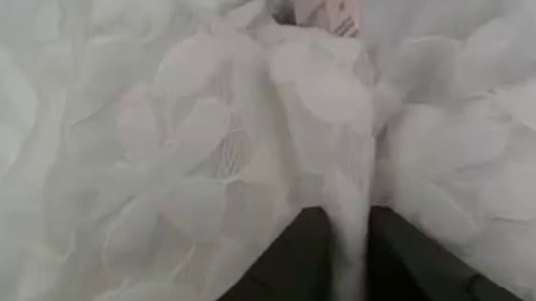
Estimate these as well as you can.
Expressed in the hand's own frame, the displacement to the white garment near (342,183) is 0 centimetres left, 1 centimetre up and 0 centimetres forward.
